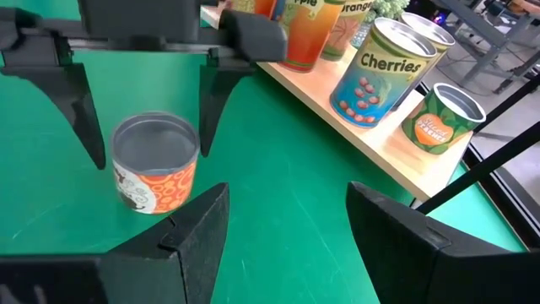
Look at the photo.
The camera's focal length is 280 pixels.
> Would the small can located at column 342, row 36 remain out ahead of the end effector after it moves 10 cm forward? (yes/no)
yes
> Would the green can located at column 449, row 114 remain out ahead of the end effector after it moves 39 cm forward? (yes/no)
no
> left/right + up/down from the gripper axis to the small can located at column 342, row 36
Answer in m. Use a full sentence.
To line the gripper up with the small can located at column 342, row 36 in its own frame, it should move 0.088 m to the right and 0.070 m up.
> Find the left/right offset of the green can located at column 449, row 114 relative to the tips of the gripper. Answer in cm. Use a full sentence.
To be in line with the green can located at column 449, row 114, the fingertips should slide 17.9 cm to the right.
